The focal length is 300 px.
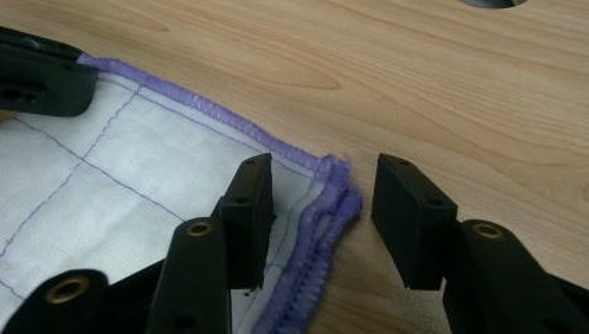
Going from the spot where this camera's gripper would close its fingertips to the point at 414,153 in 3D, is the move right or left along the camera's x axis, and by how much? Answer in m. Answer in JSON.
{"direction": "right", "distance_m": 0.039}

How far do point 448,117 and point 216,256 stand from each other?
11.1 centimetres

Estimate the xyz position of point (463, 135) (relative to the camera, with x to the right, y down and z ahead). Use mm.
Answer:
(69, -13, 122)

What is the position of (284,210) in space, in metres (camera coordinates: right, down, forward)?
(-0.003, 0.014, 0.096)

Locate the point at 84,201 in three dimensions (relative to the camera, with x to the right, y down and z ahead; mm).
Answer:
(-68, 11, 98)

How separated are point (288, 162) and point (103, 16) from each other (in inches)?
5.88

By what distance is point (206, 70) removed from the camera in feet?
0.48

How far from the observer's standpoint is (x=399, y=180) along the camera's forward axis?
0.256ft

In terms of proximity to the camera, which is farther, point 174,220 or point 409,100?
point 409,100

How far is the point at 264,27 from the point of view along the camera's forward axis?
15.7 cm

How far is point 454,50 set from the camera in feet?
0.47

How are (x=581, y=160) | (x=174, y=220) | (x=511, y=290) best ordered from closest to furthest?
(x=511, y=290) → (x=174, y=220) → (x=581, y=160)

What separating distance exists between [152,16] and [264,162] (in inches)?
5.23

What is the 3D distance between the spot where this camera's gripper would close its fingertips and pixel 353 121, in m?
0.03

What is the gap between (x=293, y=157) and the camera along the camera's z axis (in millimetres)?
112

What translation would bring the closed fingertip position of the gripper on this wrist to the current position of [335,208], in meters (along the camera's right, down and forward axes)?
(0.005, 0.007, -0.012)

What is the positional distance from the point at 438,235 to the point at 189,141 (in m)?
0.08

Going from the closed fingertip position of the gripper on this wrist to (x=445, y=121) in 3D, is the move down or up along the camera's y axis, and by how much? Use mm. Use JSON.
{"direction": "up", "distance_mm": 25}

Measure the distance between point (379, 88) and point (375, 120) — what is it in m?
0.02

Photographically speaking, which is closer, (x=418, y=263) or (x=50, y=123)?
(x=418, y=263)

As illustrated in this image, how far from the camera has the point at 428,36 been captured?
0.483 feet

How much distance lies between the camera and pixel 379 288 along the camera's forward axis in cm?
9.9

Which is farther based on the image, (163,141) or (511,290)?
(163,141)

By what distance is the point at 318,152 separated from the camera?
0.12 metres

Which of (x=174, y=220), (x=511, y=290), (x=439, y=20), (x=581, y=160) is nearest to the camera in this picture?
(x=511, y=290)

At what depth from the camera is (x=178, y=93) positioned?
0.406 feet

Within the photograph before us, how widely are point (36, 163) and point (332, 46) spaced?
0.13 m
